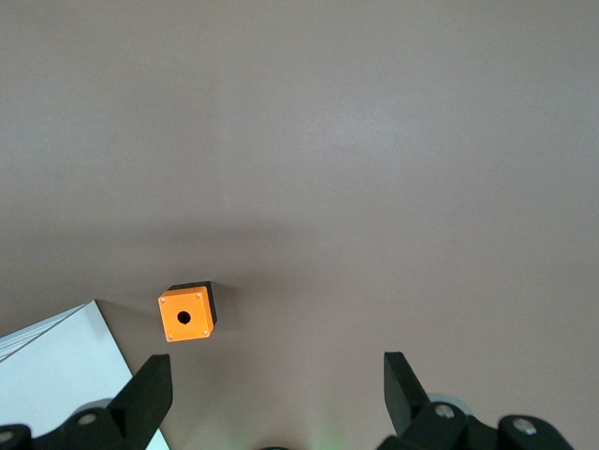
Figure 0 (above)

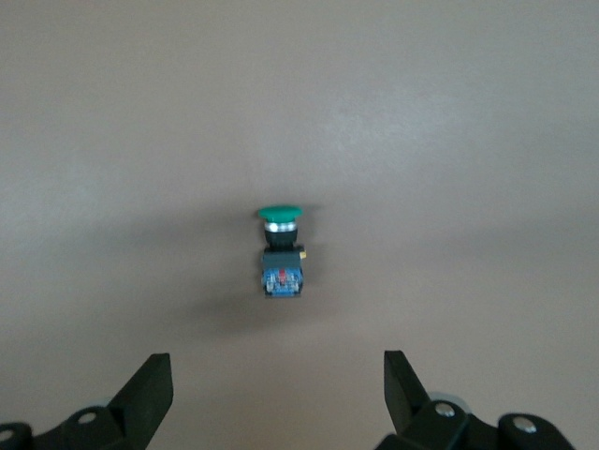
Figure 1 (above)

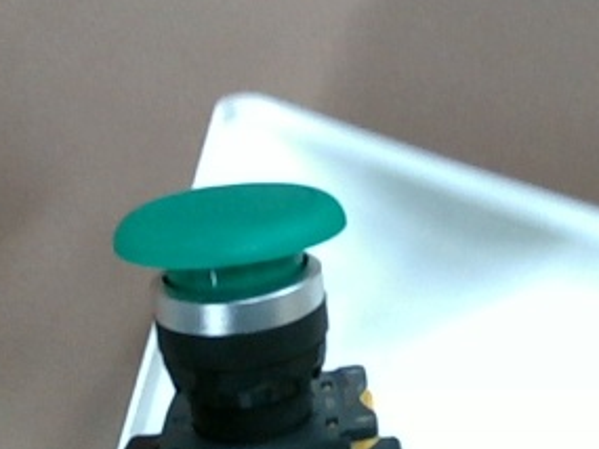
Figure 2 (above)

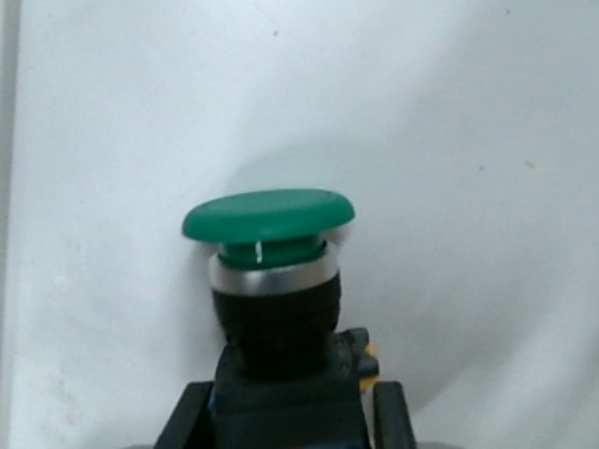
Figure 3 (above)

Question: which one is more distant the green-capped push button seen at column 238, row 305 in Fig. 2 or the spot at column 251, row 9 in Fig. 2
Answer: the spot at column 251, row 9 in Fig. 2

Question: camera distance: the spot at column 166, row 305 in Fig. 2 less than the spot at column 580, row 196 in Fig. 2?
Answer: yes

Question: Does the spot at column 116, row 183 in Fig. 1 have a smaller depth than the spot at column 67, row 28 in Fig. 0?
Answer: yes

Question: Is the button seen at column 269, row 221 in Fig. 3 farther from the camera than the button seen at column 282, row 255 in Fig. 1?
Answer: no

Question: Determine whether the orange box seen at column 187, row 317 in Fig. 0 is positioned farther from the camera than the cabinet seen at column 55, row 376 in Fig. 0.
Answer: yes

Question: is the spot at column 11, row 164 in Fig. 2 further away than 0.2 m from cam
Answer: yes

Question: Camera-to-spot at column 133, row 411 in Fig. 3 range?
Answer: 0.206 m

